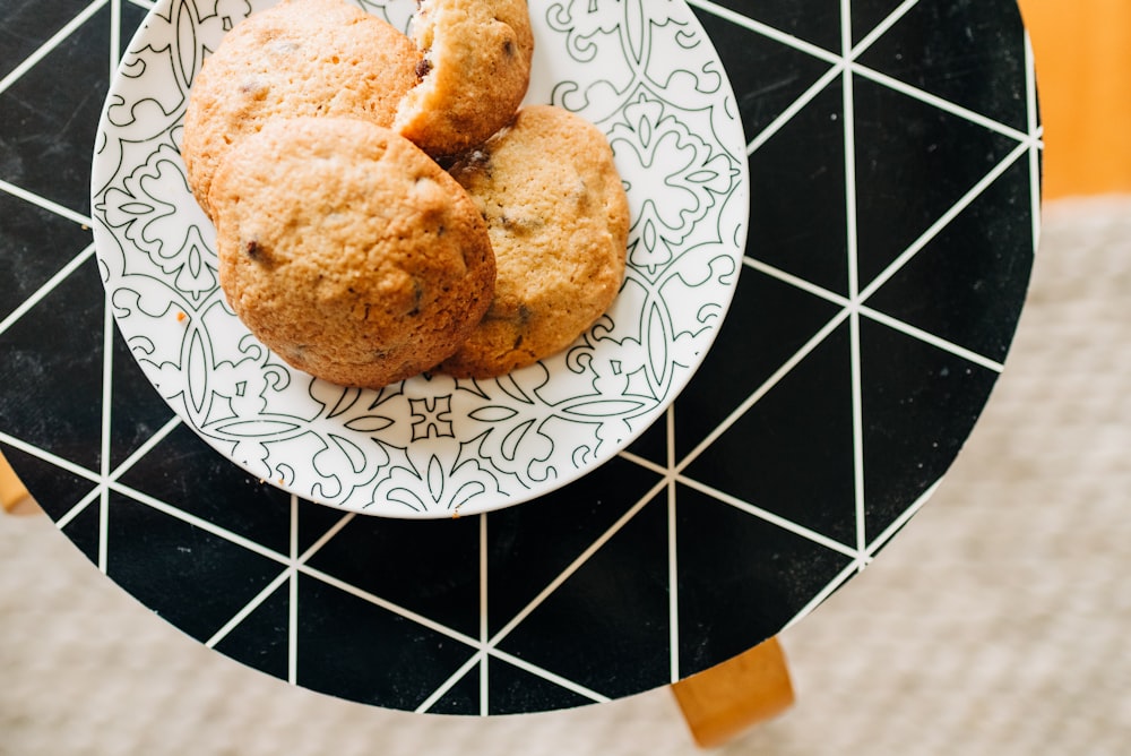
**Depth estimate for the cookie at pixel (x=350, y=249), please.**
40.7 cm.

**Compute the norm of the vector from the cookie at pixel (x=350, y=249) to the surface at (x=668, y=202).**
10.8 cm.

**Can you estimate how far the surface at (x=801, y=10) is from the wooden table leg at pixel (x=735, y=694)?**
23.8 cm.

**Tell me the distance from the camera to the wooden table leg at pixel (x=735, y=694).**
48.9 cm.

**Report the depth value at the surface at (x=801, y=10).**
49.4 cm.

**Between the surface at (x=267, y=421) and the surface at (x=631, y=174), what's the distance?**
14.0 cm.

